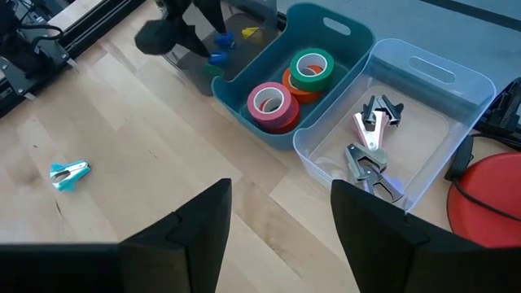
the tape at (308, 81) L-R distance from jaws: 57 mm right.
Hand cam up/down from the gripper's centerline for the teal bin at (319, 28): Up.
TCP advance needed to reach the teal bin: 345 mm.
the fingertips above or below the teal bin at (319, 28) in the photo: Below.
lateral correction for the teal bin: Right.
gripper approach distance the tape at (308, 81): 279 mm.
